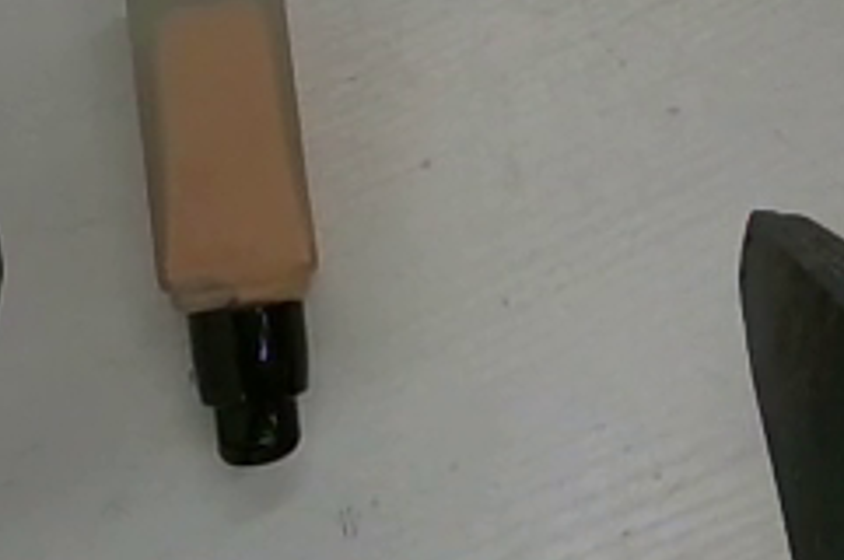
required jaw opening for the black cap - 2.1 centimetres
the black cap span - 3.1 centimetres
